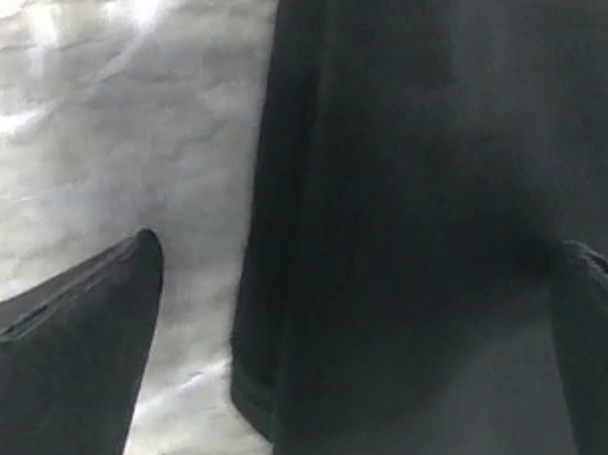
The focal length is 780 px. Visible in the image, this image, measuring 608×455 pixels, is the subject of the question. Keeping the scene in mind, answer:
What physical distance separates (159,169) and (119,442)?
49 mm

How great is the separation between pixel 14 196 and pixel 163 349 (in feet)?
0.149

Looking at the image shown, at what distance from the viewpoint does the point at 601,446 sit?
0.366 feet

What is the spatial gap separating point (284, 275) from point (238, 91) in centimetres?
4.0

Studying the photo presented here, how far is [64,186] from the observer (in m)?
0.147

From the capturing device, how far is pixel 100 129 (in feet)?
0.469

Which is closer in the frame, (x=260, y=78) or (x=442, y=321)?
(x=260, y=78)

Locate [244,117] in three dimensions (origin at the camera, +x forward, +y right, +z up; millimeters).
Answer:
(148, -11, 21)

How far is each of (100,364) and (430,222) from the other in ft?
0.224

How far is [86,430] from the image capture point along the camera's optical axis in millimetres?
119

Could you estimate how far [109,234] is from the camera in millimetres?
154

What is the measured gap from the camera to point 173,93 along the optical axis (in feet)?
0.468

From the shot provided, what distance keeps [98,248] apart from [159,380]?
3.6 cm

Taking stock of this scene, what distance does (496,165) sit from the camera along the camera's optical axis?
15.1 centimetres

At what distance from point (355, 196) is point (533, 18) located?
0.157 ft

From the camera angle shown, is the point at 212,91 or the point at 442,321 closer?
the point at 212,91

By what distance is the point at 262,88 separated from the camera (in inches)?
5.75

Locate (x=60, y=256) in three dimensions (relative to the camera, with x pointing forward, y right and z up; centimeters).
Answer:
(15.3, -4.6, -0.5)

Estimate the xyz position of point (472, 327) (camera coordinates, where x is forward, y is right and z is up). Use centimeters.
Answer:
(16.9, 3.7, -2.2)

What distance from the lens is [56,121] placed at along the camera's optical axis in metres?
0.140
